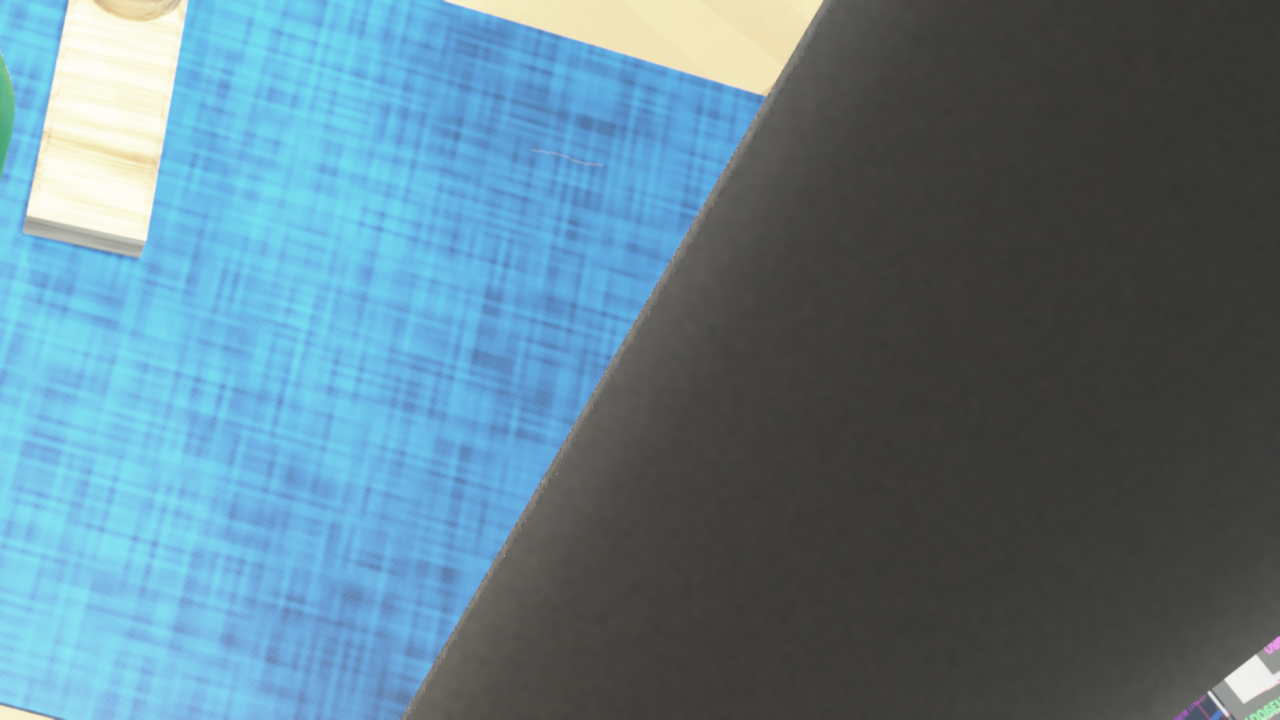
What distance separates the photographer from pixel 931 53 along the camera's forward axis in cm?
24.1

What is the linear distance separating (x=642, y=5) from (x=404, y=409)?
0.161 meters

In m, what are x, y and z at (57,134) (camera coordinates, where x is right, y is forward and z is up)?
(-0.147, 0.899, 0.057)

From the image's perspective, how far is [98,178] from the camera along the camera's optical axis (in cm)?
89.5

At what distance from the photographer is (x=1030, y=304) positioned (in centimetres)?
24.4

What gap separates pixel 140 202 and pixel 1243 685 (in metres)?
0.304

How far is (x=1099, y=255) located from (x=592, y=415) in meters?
0.113

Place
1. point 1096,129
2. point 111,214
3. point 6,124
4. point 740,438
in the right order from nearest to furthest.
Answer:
point 1096,129 < point 740,438 < point 6,124 < point 111,214

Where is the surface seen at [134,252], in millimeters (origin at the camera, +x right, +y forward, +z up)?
(-128, 896, 27)

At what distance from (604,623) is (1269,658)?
58.9 cm

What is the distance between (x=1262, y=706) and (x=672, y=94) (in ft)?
0.768

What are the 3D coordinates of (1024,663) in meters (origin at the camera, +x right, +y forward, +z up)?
(0.031, 0.290, -0.025)

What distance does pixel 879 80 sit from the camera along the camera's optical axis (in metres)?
0.252

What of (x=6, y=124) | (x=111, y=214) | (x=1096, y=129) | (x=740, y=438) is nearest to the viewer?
(x=1096, y=129)

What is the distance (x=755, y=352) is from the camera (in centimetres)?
28.5

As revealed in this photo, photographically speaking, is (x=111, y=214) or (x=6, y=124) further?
(x=111, y=214)

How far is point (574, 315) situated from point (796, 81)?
0.656 meters

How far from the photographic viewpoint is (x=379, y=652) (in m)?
0.858

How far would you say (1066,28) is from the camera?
0.733ft

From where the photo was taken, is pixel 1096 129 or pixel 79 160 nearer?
pixel 1096 129

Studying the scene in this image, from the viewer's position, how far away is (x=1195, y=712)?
90.0cm

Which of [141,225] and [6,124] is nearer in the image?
[6,124]

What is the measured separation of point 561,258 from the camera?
0.938m
